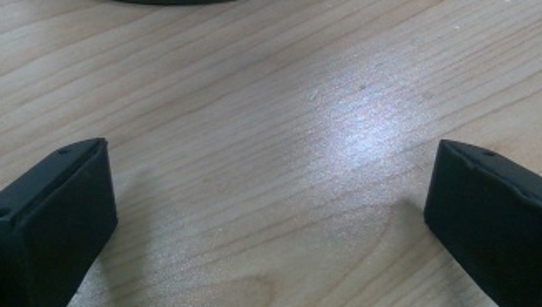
Depth-wise, which is further back, point (173, 97) or point (512, 208)?
Answer:
Point (173, 97) is further.
How far into the scene is point (235, 203), counting from the camera? Use centimeters. Roughly is fine.
Answer:
It's roughly 10cm from the lens.
Which of the two, point (200, 43) or point (408, 249), is further from the camera?
Answer:
It's point (200, 43).
